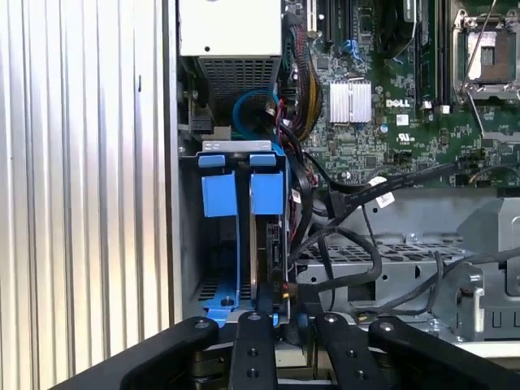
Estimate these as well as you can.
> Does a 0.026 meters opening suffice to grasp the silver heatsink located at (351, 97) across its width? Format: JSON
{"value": false}
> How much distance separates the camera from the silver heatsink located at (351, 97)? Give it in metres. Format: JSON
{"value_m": 0.334}
